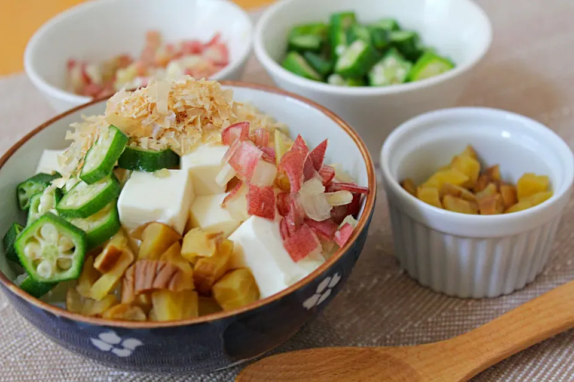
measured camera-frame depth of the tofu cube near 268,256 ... 11 inches
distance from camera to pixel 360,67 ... 17 inches
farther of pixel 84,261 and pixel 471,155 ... Pixel 471,155
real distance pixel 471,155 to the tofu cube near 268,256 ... 5 inches
